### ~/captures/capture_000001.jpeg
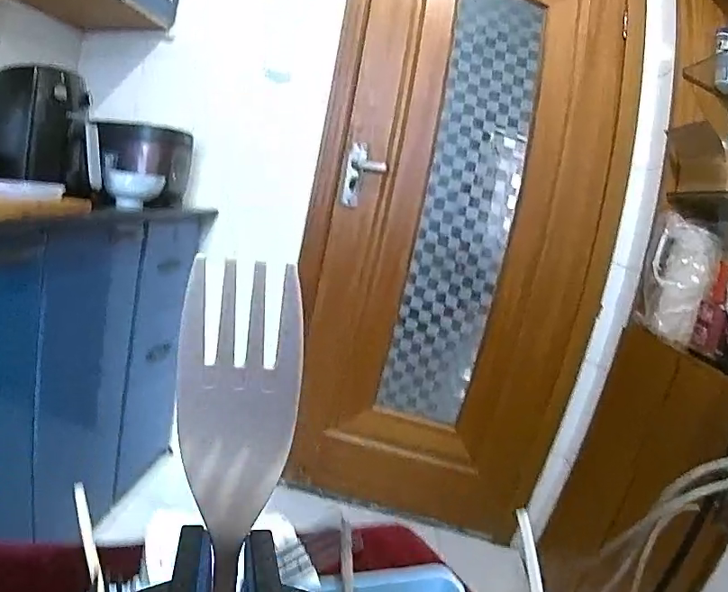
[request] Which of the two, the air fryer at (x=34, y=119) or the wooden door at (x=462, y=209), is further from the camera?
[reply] wooden door
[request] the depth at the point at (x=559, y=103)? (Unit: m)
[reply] 1.48
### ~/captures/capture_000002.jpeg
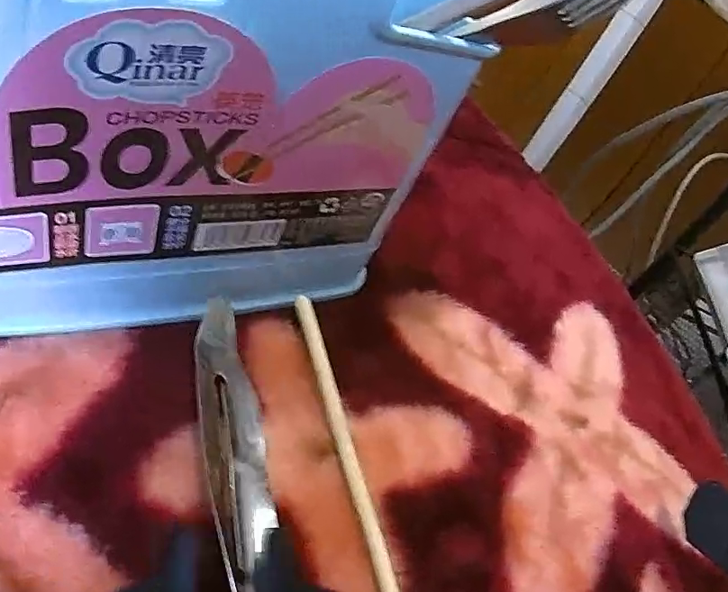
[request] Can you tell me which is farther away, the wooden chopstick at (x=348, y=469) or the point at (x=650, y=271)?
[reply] point at (x=650, y=271)
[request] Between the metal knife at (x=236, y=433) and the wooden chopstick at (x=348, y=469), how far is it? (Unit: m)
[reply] 0.04
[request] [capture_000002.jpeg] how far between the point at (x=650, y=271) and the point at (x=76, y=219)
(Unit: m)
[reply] 0.52
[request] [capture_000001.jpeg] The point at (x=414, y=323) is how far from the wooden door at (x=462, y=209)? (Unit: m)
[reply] 0.35
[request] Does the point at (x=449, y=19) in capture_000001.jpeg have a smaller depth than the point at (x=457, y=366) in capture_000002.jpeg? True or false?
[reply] False.
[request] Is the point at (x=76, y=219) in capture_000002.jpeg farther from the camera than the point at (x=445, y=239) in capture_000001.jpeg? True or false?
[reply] False.
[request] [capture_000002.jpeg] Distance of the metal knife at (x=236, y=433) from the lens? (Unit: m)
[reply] 0.13
